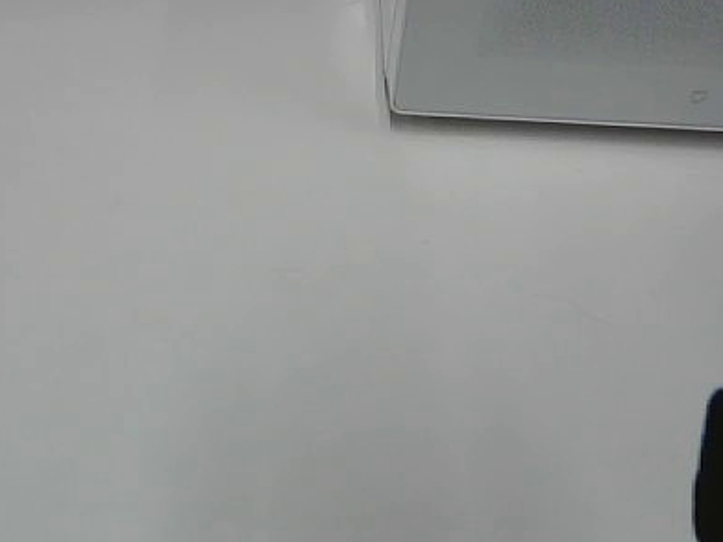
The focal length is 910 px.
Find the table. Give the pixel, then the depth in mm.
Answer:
(126,98), 533 mm

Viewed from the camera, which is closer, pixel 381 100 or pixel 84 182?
pixel 84 182

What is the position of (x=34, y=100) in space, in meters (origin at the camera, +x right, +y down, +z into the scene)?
(-0.191, -0.099, 0.527)

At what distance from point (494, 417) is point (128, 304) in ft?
0.592

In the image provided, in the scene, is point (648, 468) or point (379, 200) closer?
point (648, 468)

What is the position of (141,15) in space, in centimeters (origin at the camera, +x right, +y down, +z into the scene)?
(-14.3, -16.6, 58.5)

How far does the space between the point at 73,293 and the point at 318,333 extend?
121mm

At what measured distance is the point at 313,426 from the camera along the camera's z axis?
40.4 centimetres

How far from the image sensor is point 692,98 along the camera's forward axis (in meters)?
0.513

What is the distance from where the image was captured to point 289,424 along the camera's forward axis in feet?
1.326

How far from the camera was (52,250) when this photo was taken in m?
0.457

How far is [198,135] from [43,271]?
0.122m

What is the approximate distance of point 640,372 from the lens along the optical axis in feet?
1.422

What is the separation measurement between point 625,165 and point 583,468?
0.197 metres

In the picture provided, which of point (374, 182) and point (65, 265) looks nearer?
point (65, 265)

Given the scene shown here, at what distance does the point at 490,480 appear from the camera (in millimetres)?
394

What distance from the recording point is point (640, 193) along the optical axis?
508 millimetres

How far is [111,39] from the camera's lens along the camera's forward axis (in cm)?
56.8
